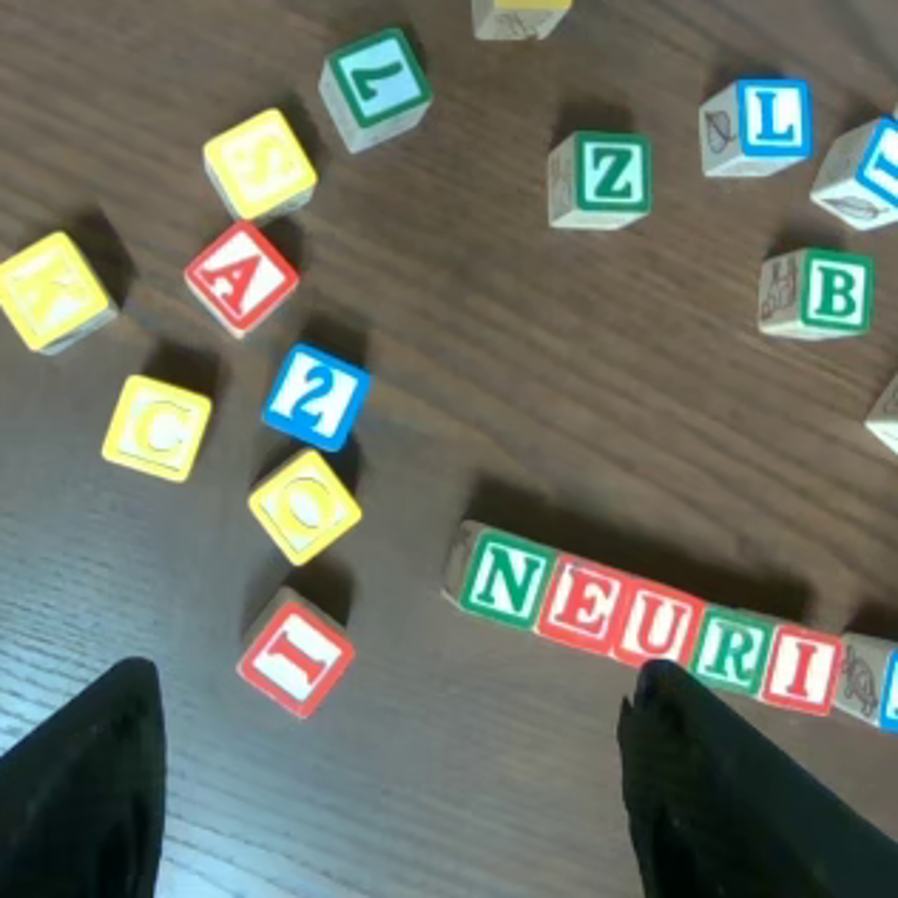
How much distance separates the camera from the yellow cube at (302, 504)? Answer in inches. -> 12.5 in
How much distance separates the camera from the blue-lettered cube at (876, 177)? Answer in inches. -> 14.1 in
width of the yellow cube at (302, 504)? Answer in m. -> 0.030 m
